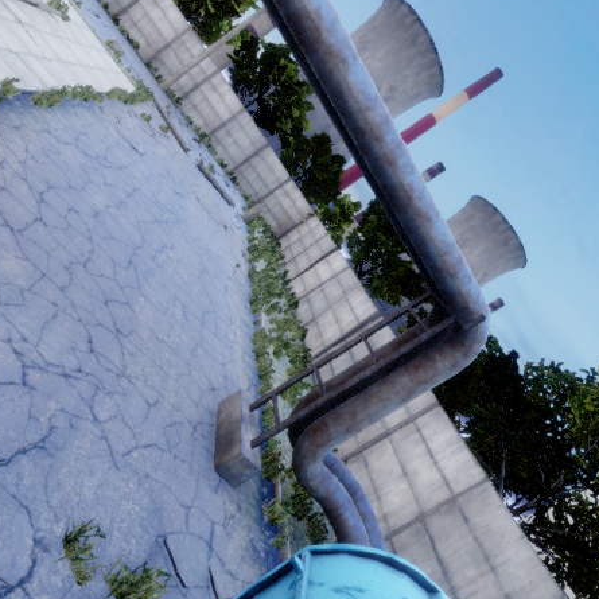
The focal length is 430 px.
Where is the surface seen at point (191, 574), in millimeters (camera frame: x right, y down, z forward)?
(-1358, 3468, 5561)

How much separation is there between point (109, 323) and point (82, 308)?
54 centimetres

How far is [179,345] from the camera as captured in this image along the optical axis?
29.5 ft

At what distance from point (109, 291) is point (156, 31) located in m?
26.5

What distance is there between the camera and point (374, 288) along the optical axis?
29.0 metres

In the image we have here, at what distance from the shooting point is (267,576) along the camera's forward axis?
4236 mm

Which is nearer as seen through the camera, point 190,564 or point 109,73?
point 190,564

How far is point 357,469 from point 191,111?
86.0 feet

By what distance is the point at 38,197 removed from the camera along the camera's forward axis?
296 inches

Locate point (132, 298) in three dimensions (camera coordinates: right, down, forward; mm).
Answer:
(-3223, -37, 8386)

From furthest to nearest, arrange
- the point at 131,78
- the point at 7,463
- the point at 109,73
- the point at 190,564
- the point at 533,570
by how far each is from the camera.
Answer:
the point at 131,78
the point at 109,73
the point at 533,570
the point at 190,564
the point at 7,463

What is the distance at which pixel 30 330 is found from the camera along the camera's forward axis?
18.3 ft

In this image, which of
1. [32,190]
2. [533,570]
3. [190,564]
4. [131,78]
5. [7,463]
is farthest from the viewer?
[131,78]

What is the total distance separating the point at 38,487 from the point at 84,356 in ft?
6.93

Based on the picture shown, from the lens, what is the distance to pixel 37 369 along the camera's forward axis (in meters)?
5.30

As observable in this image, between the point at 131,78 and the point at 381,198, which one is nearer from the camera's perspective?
the point at 381,198

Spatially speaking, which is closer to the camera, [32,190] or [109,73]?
[32,190]

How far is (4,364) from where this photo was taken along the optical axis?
16.2 ft

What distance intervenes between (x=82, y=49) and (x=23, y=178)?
1173 cm

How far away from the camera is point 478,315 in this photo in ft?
22.9

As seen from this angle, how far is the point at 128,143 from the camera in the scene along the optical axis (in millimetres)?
14142

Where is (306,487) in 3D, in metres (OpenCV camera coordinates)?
(0.13, 3.53, 8.19)

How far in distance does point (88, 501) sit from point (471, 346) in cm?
592
